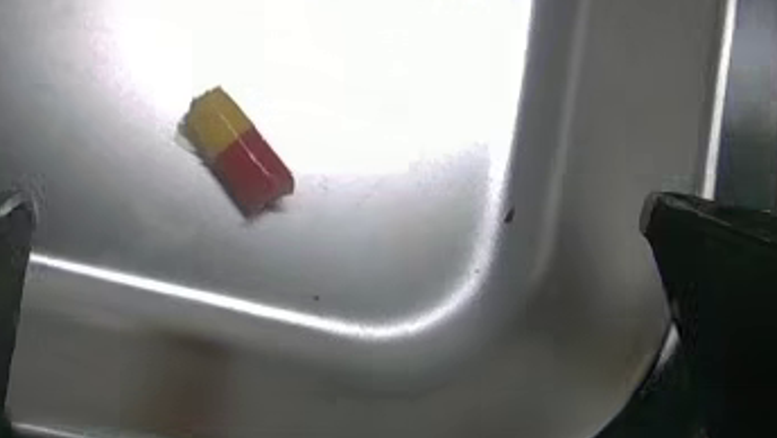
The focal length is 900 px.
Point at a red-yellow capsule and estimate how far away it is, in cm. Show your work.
Location: (240, 152)
Endpoints: (192, 100), (278, 207)
Size in pixels = sqrt((278 - 192)**2 + (207 - 100)**2) = 137 px
Actual size ~ 2.0 cm
Depth = focal length * actual size / size in pixels = 900 * 2.0 / 137 = 13.1 cm
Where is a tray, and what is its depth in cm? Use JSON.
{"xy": [753, 5], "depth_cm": 11.5}
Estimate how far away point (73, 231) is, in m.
0.126
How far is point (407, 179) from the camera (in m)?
0.131
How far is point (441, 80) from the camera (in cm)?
13.4
